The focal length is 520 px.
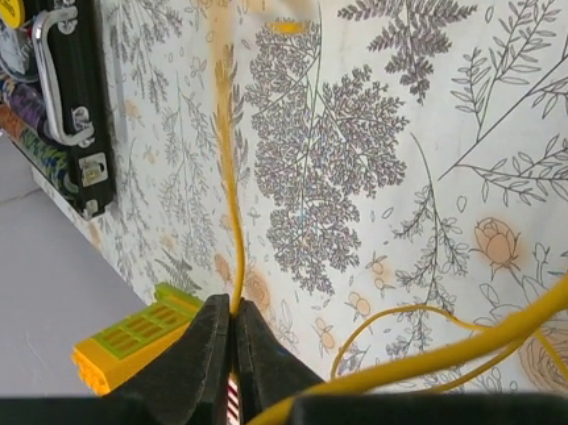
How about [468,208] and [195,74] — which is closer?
[468,208]

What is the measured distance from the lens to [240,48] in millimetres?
283

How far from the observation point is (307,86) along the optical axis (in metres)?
0.256

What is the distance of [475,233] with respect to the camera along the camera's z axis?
0.216m

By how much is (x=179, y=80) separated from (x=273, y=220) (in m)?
0.112

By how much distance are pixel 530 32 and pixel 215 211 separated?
0.234 meters

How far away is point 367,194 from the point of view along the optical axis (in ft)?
0.829

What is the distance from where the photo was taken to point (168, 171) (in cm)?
39.8

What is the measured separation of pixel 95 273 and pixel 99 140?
0.848 ft

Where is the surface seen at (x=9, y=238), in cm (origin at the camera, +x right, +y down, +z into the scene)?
(-36.3, 3.4, 65.4)

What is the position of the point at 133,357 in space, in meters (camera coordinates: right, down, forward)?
(-0.111, 0.107, 0.368)

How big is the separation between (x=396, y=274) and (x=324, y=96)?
0.093 m

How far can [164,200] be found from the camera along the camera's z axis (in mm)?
419

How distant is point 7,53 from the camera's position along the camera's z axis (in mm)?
495

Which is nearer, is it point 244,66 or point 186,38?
point 244,66

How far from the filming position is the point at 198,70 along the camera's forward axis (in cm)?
31.9

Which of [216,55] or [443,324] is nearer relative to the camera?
[443,324]
